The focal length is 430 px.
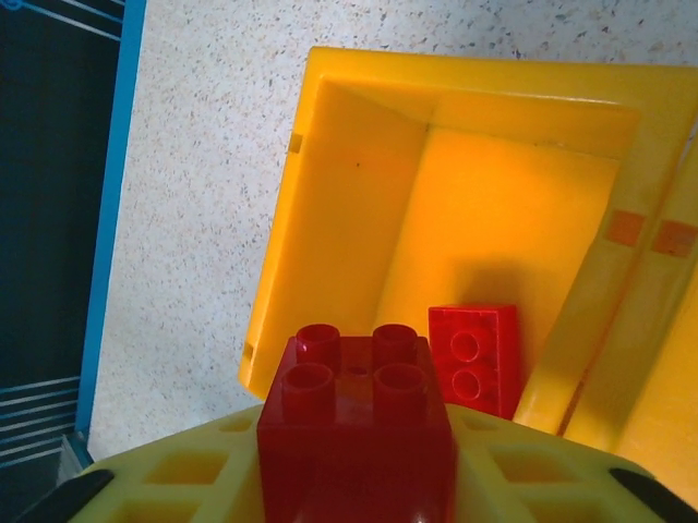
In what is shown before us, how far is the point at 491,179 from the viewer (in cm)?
18.9

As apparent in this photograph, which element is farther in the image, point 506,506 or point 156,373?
point 156,373

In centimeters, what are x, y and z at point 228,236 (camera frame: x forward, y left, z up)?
(32.7, 9.3, 2.2)

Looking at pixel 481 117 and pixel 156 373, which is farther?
pixel 156 373

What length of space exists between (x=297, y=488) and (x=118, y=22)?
0.57 metres

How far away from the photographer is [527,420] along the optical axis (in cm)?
10.8

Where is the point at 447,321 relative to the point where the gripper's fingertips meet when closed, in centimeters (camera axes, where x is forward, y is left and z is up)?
(8.6, -3.9, 1.1)

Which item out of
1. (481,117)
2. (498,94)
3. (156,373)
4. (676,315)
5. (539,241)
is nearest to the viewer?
(676,315)

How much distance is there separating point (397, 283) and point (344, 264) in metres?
0.04

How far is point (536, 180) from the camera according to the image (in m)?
0.18

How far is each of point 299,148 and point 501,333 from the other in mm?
105

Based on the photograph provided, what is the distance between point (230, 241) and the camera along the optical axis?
32.5cm

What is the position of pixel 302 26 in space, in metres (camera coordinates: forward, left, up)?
(0.272, 0.031, 0.154)

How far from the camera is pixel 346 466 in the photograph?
0.236 ft

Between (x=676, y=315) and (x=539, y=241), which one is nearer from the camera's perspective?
(x=676, y=315)

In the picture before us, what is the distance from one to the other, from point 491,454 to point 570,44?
0.17m

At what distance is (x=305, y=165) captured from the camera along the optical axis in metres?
0.16

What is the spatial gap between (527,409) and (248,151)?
264 mm

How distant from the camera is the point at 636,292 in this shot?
9.2 centimetres

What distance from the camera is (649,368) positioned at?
0.298 ft

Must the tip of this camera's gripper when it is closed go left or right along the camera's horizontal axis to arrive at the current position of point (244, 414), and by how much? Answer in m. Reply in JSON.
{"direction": "left", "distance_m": 0.022}

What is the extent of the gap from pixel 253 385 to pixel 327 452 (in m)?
0.12

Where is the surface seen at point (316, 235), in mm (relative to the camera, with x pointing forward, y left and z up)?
(179, 14, 13)

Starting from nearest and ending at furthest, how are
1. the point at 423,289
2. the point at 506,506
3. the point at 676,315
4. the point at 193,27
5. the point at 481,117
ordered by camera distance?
the point at 506,506, the point at 676,315, the point at 481,117, the point at 423,289, the point at 193,27

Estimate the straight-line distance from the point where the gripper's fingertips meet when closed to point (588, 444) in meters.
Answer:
0.06

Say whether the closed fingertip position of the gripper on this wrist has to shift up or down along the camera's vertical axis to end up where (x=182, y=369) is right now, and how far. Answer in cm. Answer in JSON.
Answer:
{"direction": "down", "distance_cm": 5.7}

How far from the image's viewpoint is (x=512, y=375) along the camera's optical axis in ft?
0.57
